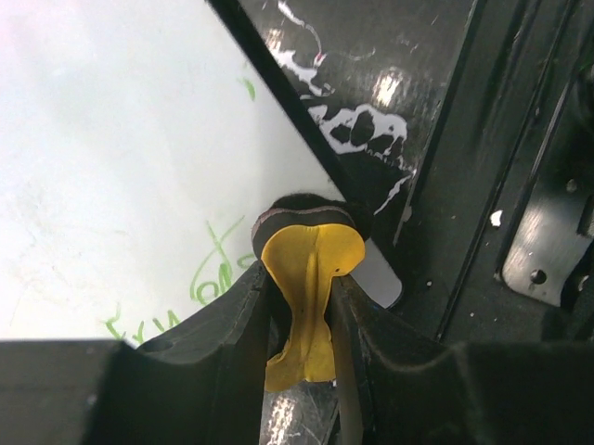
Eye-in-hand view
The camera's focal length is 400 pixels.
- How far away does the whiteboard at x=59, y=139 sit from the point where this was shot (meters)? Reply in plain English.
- The distance from the camera to the whiteboard at x=59, y=139 is 0.104 m.
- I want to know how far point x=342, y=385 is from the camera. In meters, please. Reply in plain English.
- The depth of point x=342, y=385 is 0.094 m.
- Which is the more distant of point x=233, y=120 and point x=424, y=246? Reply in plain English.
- Between point x=233, y=120 and point x=424, y=246, the object deeper in the scene is point x=424, y=246.
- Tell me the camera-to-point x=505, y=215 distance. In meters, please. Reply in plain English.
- The camera sees point x=505, y=215 at a depth of 0.177 m.
